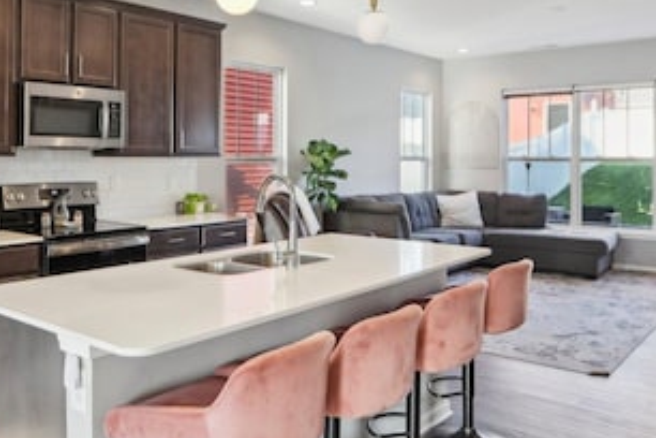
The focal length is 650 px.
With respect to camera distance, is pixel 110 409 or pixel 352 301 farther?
pixel 352 301

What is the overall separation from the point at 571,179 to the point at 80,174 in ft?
21.1

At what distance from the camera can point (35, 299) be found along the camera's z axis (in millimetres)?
2070

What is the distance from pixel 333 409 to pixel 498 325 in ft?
4.07

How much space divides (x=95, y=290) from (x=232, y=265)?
29.0 inches

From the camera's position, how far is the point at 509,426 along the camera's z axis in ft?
11.9

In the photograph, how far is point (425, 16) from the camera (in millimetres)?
6287

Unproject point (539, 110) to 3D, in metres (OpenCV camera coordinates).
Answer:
(2.75, -1.46, 8.86)

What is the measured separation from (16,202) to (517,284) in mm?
3041

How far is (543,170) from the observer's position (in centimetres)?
892

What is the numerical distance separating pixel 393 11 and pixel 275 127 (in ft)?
5.17

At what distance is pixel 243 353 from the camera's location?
2.39m

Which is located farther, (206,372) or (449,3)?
(449,3)

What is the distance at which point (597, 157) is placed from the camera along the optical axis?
852 centimetres

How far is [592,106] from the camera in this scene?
8473 mm

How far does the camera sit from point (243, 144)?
601 centimetres

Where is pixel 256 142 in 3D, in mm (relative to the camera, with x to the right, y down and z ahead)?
(-703, -740, 6159)

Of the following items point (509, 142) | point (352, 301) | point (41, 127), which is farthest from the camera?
point (509, 142)

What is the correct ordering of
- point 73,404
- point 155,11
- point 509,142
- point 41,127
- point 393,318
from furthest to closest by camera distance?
point 509,142
point 155,11
point 41,127
point 393,318
point 73,404

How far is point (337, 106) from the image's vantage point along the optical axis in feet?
23.5

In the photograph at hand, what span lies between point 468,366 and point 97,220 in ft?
9.18

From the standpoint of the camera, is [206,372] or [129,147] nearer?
[206,372]

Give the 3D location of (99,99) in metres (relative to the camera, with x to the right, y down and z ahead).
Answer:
(-1.58, -0.82, 4.25)
